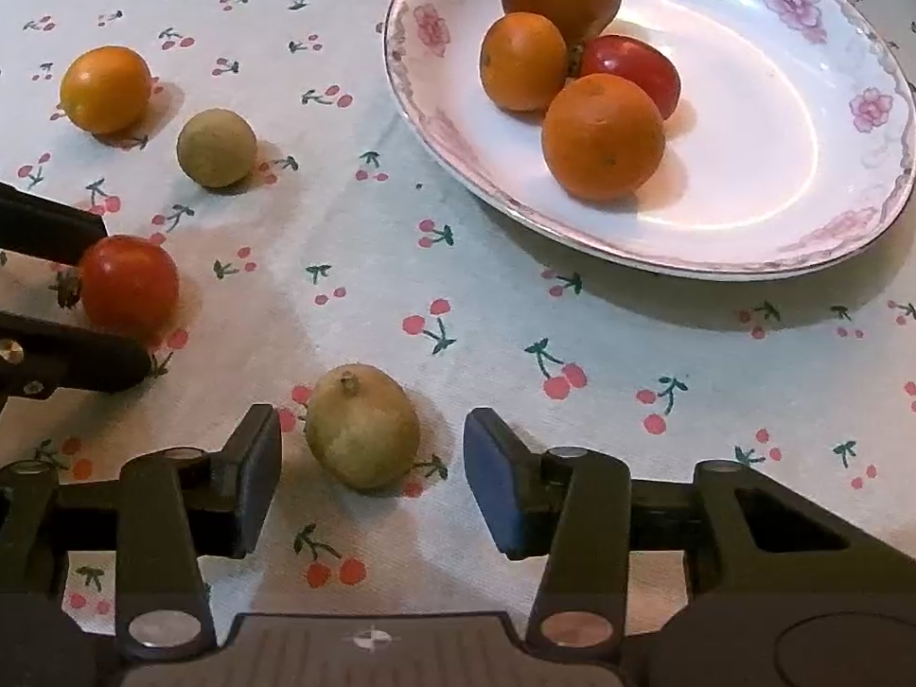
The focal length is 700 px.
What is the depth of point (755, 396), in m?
0.17
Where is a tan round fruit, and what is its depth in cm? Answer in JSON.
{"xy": [361, 425], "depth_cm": 13.4}
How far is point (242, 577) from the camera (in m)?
0.15
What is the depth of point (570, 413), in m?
0.17
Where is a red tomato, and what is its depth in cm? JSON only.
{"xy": [127, 285], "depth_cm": 18.0}
